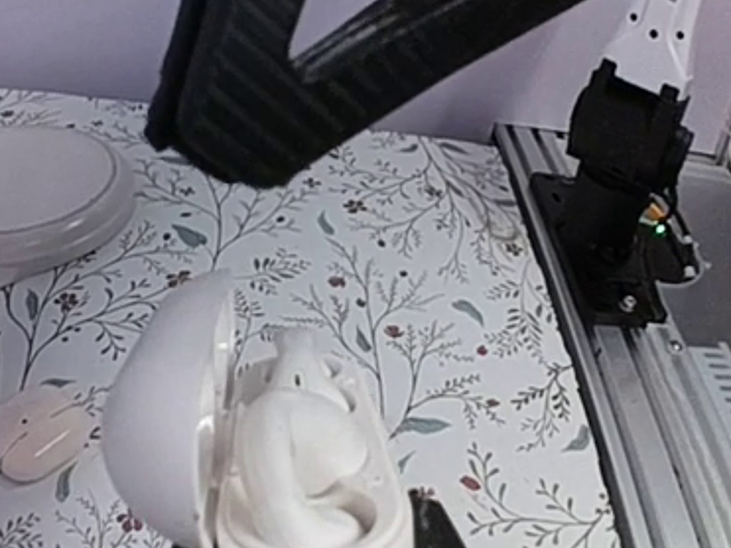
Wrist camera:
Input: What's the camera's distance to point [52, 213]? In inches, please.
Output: 16.4in
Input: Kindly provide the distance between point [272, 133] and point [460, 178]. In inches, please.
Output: 20.8in
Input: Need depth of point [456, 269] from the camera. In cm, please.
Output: 48.4cm
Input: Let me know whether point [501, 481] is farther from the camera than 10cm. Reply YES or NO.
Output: YES
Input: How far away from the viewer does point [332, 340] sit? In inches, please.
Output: 16.0in
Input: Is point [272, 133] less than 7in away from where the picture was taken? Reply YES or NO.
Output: YES
